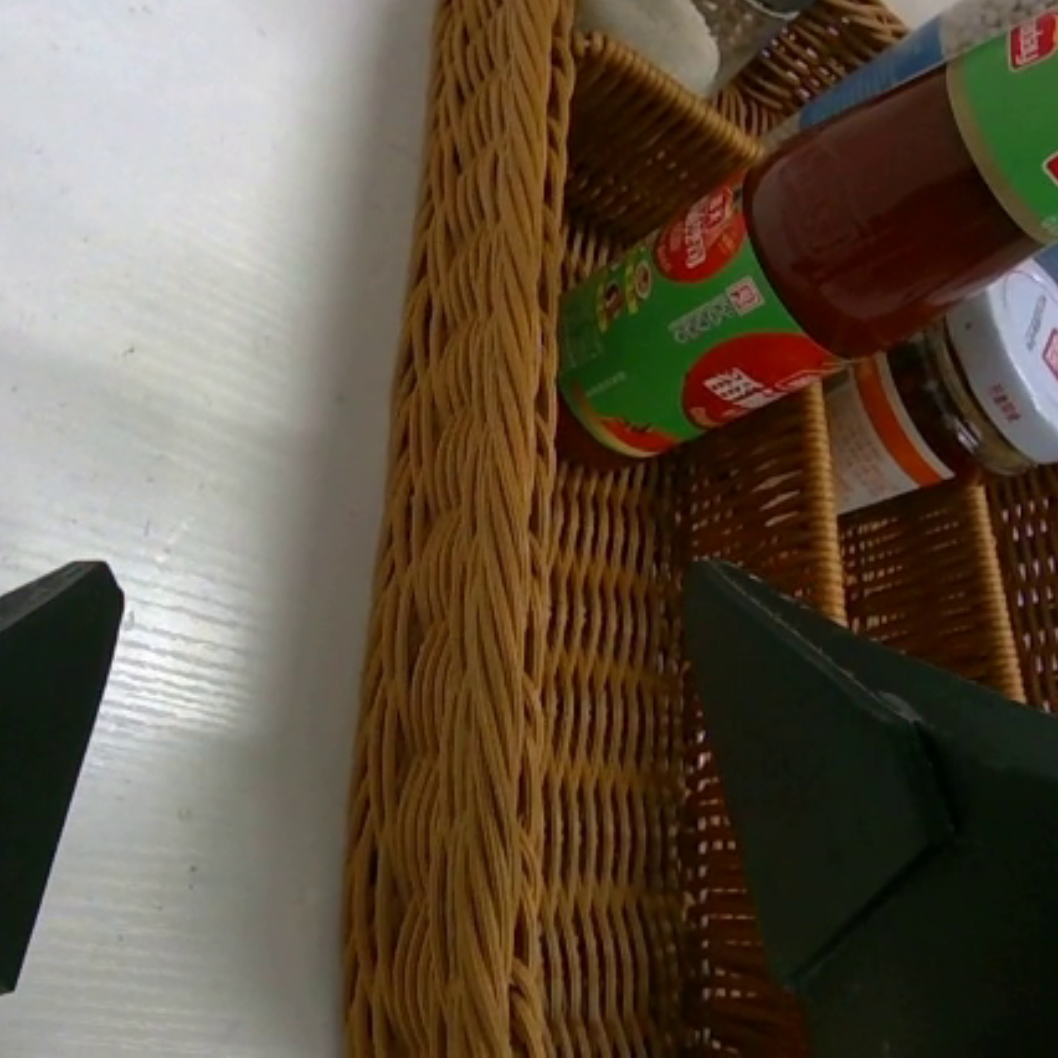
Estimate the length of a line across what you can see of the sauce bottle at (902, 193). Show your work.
True span: about 4.5 cm
Opposite edges: (860, 108), (957, 301)
Apparent span = sqrt((957 - 860)^2 + (301 - 108)^2) = 216 px
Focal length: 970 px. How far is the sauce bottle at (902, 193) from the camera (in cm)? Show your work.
Distance = focal length * true span / apparent span = 970 * 4.5 / 216 = 20.2 cm
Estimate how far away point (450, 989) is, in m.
0.16
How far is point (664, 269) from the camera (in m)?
0.23
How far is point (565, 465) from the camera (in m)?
0.27
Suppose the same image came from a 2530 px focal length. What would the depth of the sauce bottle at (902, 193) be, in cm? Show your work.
Distance = focal length * true span / apparent span = 2530 * 4.5 / 216 = 52.7 cm
